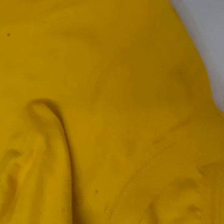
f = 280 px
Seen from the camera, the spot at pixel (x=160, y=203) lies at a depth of 19.1 cm.
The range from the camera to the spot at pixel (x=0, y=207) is 21.0 cm.
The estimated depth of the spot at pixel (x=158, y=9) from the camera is 18.8 cm.
